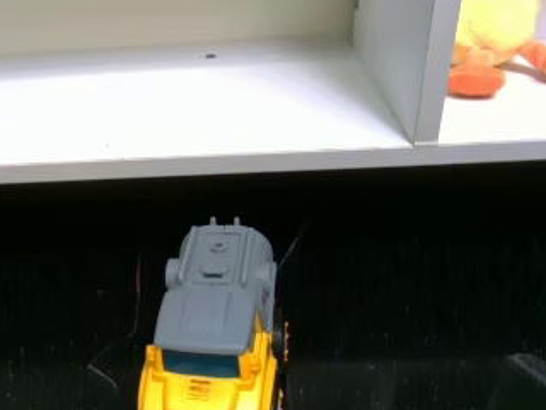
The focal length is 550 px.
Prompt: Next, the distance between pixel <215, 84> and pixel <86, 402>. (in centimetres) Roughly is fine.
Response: Best guess: 22 cm.

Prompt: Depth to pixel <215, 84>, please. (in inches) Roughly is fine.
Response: 15 in.

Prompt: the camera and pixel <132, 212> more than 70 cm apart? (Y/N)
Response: N

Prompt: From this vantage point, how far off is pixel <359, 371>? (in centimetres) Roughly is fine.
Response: It's 29 cm away.

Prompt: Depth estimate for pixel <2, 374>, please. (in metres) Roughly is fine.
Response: 0.28 m.

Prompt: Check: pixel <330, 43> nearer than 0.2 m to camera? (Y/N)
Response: N

